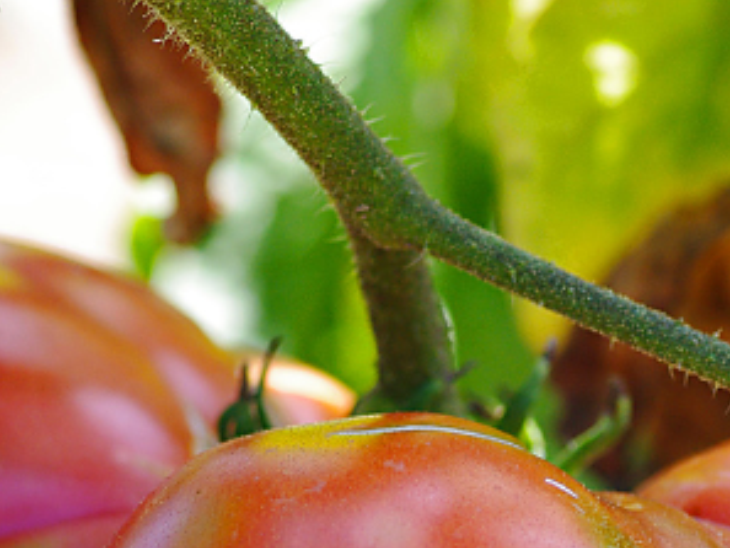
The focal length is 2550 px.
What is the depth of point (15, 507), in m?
0.229
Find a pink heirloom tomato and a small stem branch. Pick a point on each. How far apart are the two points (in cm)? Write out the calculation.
Pink heirloom tomato: at (15, 448), depth ≈ 23.0 cm
Small stem branch: at (404, 330), depth ≈ 22.6 cm
Offset across the image ≈ 3.7 cm
Depth offset = 23.0 − 22.6 = 0.4 cm
Distance = √(offset across the image² + depth offset²) = √(3.7² + 0.4²) = 3.7 cm
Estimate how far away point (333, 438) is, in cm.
19.2
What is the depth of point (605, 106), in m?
0.291
